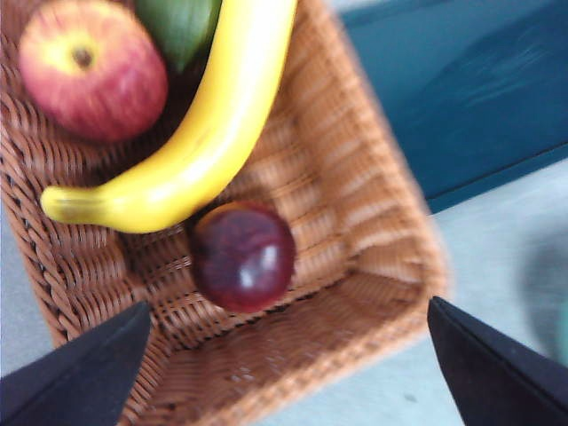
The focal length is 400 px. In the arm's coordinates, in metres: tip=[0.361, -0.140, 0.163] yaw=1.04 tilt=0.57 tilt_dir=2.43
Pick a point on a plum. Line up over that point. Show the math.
Plum: pixel (241, 256)
Spot straight below the gripper: (274, 304)
Offset right in the picture ≈ -0.017 m
Offset up in the picture ≈ 0.025 m
Picture right, in the arm's axes = (cos(yaw), sin(yaw)) = (cos(1.04), sin(1.04)) = (0.506, 0.862)
Picture up, in the arm's axes = (-sin(yaw), cos(yaw)) = (-0.862, 0.506)
Move = offset right × picture right + offset up × picture up = -0.017 × (0.506, 0.862) + 0.025 × (-0.862, 0.506) = (-0.030, -0.002) m
New position = tip + move = (0.361, -0.140) + (-0.030, -0.002) = (0.331, -0.142) m
Length of the move = √((-0.030)² + (-0.002)²) = 0.030 m
Lined up before moving (within 0.02 m)? 0.030 ≥ 0.02, so no
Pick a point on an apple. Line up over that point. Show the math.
Apple: pixel (91, 70)
Spot straight below the gripper: (274, 304)
Offset right in the picture ≈ -0.089 m
Offset up in the picture ≈ 0.111 m
Picture right, in the arm's axes = (cos(yaw), sin(yaw)) = (cos(1.04), sin(1.04)) = (0.506, 0.862)
Picture up, in the arm's axes = (-sin(yaw), cos(yaw)) = (-0.862, 0.506)
Move = offset right × picture right + offset up × picture up = -0.089 × (0.506, 0.862) + 0.111 × (-0.862, 0.506) = (-0.141, -0.021) m
New position = tip + move = (0.361, -0.140) + (-0.141, -0.021) = (0.220, -0.161) m
Length of the move = √((-0.141)² + (-0.021)²) = 0.143 m
Lined up before moving (within 0.02 m)? 0.143 ≥ 0.02, so no
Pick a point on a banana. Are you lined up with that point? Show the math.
Banana: pixel (200, 133)
Spot straight below the gripper: (274, 304)
Offset right in the picture ≈ -0.041 m
Offset up in the picture ≈ 0.093 m
Picture right, in the arm's axes = (cos(yaw), sin(yaw)) = (cos(1.04), sin(1.04)) = (0.506, 0.862)
Picture up, in the arm's axes = (-sin(yaw), cos(yaw)) = (-0.862, 0.506)
Move = offset right × picture right + offset up × picture up = -0.041 × (0.506, 0.862) + 0.093 × (-0.862, 0.506) = (-0.101, 0.012) m
New position = tip + move = (0.361, -0.140) + (-0.101, 0.012) = (0.260, -0.128) m
Length of the move = √((-0.101)² + 0.012²) = 0.102 m
Lined up (within 0.02 m)? 0.102 ≥ 0.02, so no
